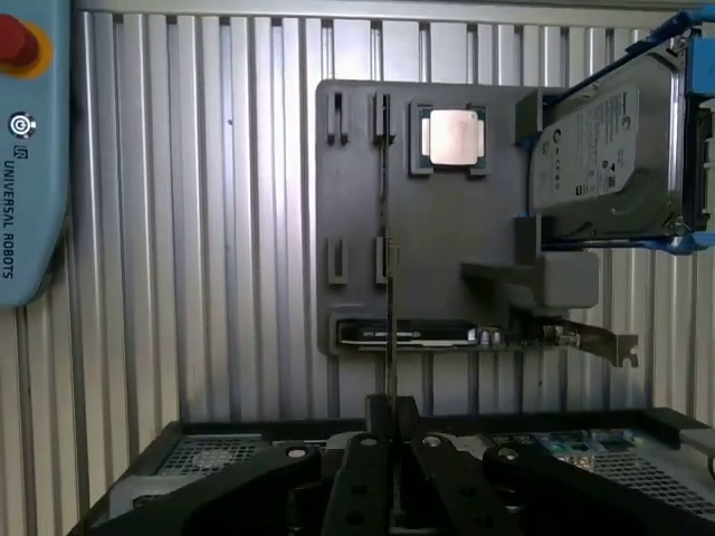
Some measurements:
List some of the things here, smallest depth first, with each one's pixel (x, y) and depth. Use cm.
- computer chassis: [305, 456], 9.7 cm
- hard drive: [619, 158], 24.9 cm
- CPU processor: [445, 139], 33.7 cm

